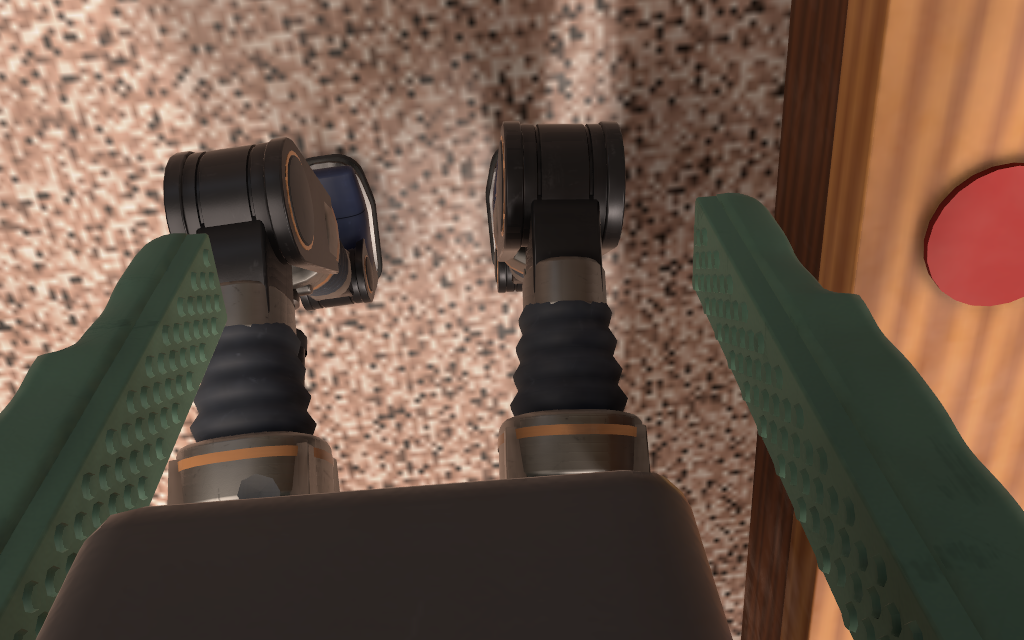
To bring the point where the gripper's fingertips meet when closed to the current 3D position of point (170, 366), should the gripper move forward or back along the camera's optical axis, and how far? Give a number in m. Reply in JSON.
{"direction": "back", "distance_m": 0.028}

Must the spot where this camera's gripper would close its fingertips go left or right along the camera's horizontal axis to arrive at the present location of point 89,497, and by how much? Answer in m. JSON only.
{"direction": "left", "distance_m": 0.037}

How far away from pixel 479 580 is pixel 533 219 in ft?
2.571

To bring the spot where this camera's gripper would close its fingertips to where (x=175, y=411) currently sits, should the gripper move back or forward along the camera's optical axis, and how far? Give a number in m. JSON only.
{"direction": "back", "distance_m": 0.029}

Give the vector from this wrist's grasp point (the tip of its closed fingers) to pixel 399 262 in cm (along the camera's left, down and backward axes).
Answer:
(14.5, -6.8, -117.6)

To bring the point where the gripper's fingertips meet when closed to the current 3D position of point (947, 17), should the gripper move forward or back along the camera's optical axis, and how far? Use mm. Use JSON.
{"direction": "forward", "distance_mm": 268}

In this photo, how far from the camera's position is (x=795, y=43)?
0.672 m

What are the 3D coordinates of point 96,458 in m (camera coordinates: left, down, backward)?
(0.048, 0.016, -0.113)

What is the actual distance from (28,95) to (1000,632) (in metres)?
1.331

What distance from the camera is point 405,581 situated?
0.045 meters

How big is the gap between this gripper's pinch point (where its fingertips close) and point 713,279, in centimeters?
4.4

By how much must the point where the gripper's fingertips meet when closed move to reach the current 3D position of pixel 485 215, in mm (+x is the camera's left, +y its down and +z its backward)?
(26, -130, -1148)

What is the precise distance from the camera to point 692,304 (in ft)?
4.589

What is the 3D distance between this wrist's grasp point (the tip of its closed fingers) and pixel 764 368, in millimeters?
62

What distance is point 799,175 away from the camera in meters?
0.684

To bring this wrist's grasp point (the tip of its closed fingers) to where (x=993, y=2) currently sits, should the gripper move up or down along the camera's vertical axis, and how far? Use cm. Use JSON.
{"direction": "up", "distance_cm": 13.0}

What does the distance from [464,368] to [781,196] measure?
2.527 ft

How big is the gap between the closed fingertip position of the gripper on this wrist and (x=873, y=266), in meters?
0.380

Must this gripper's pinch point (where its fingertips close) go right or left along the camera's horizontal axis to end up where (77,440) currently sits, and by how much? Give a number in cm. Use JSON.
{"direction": "left", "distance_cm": 4.0}

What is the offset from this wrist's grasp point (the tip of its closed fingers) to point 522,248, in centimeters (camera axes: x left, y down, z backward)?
(-2.0, -6.0, -79.9)
